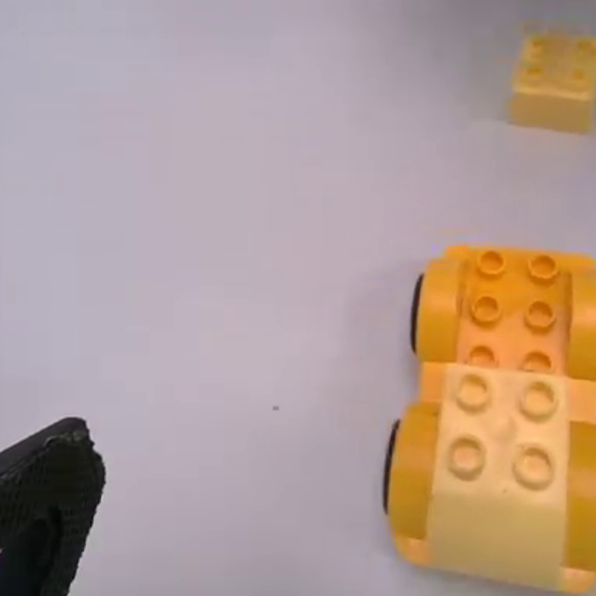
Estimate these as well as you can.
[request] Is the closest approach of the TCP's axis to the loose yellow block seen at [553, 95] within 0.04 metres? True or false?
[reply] False
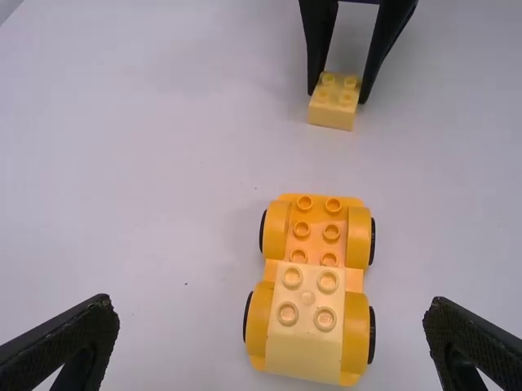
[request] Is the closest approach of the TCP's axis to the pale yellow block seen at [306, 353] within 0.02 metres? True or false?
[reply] False
